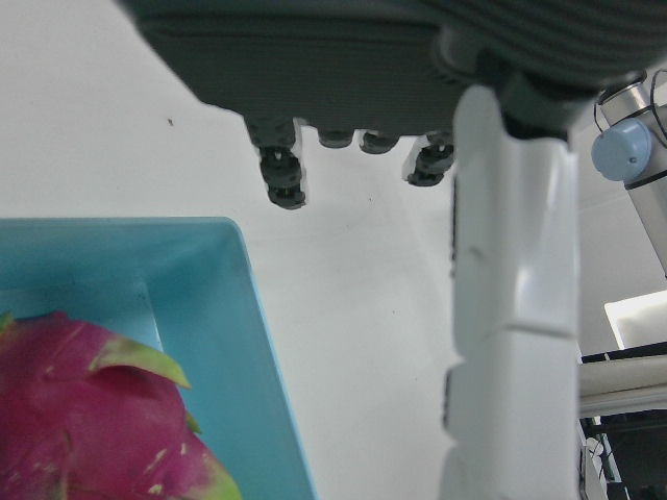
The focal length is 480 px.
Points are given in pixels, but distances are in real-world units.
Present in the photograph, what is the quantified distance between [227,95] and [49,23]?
40.2cm

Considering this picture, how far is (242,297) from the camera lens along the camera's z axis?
310 millimetres

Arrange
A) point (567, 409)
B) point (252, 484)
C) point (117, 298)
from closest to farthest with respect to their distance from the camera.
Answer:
point (567, 409), point (252, 484), point (117, 298)

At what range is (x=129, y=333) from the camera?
35.2 cm

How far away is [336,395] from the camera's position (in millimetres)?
544

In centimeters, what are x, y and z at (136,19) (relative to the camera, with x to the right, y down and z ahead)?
(-3.2, -3.6, 7.6)

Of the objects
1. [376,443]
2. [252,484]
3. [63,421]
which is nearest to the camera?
[63,421]

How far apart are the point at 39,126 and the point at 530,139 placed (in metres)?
0.392

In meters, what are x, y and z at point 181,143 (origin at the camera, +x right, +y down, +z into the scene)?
(-0.151, -0.103, 0.476)

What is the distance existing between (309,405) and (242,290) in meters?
0.239

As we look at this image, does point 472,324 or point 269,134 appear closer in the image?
point 472,324

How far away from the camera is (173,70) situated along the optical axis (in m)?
0.087

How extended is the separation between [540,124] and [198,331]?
1.010ft

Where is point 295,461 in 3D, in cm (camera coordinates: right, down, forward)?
(-2.4, 12.9, 29.0)

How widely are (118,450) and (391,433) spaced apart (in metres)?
0.467

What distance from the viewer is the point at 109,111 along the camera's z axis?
0.417m

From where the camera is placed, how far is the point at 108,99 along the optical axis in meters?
0.422

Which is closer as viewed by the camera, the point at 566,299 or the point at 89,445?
the point at 566,299

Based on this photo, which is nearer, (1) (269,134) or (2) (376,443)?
(1) (269,134)

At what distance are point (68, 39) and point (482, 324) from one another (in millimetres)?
459

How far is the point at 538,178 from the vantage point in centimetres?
6.8

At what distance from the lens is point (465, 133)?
7.7 centimetres

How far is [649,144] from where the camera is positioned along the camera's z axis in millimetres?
654
